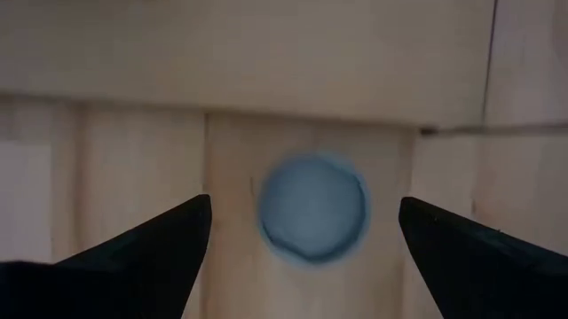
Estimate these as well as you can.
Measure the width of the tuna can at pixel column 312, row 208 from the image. ~65 millimeters.
